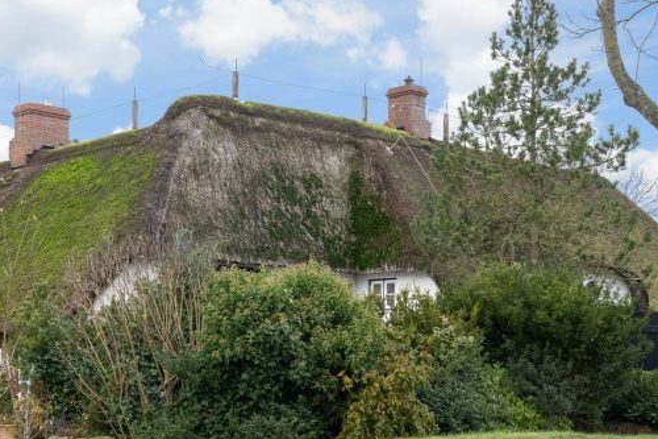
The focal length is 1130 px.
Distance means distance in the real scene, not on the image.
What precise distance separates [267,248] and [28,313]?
6.67 metres

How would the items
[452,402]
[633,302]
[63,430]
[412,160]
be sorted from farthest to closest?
[412,160] → [633,302] → [63,430] → [452,402]

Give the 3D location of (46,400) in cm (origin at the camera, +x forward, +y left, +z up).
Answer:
(1672, 427, -273)

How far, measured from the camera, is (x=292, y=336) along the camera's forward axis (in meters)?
13.4

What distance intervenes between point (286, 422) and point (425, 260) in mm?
11145

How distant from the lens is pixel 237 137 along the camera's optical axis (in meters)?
24.9

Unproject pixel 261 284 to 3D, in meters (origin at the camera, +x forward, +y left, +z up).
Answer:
(13.79, 0.83, -0.79)

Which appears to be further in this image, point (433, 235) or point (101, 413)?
point (433, 235)

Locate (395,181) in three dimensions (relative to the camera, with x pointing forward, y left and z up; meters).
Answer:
(26.26, -1.52, 0.87)

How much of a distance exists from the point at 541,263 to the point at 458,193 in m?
2.20

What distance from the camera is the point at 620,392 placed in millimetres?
17414

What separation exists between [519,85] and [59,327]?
11.5m

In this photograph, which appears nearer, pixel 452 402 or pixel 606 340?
pixel 452 402

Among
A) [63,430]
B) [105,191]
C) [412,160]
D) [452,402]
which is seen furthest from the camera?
[412,160]

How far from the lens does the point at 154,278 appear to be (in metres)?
17.4

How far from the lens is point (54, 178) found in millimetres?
26879

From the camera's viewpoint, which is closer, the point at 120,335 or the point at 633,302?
the point at 120,335

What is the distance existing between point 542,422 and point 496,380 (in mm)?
1071

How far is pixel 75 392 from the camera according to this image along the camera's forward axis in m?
16.3

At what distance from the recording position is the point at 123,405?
1492 cm

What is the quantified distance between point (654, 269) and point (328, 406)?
21573 mm

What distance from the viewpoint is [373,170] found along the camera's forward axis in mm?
26696

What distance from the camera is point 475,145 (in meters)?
23.8
